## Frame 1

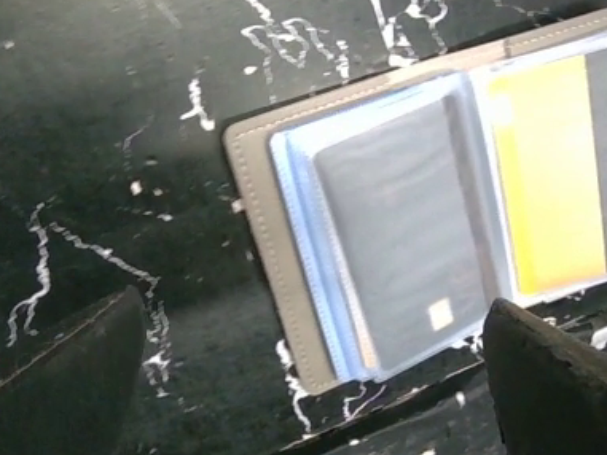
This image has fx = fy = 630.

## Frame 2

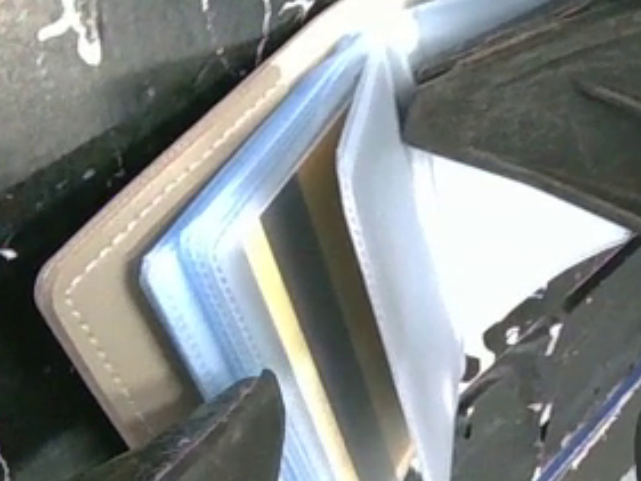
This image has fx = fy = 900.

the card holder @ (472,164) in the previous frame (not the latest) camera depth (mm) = 212
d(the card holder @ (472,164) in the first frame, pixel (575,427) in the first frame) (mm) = 130
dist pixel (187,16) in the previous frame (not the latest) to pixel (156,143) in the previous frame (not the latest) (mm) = 39
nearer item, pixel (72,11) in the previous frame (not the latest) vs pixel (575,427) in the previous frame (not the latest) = pixel (575,427) in the previous frame (not the latest)
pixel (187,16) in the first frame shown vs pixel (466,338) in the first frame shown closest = pixel (187,16) in the first frame shown
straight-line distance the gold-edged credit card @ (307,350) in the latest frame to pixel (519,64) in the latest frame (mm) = 67
